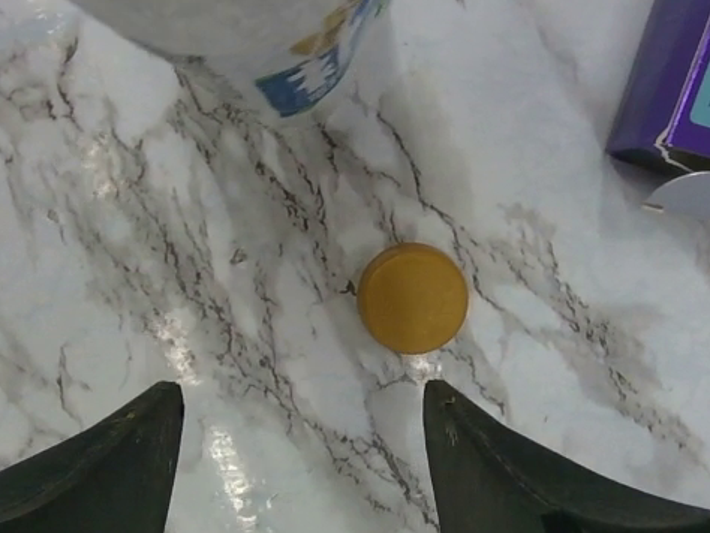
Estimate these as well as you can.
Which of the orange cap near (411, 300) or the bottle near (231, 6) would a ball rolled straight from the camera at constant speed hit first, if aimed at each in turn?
the bottle
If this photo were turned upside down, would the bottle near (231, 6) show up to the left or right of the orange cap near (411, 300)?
right
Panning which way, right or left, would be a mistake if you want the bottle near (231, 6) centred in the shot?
right
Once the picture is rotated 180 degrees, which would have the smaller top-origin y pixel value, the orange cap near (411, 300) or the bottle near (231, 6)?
the orange cap
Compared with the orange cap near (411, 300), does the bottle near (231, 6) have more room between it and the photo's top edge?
no
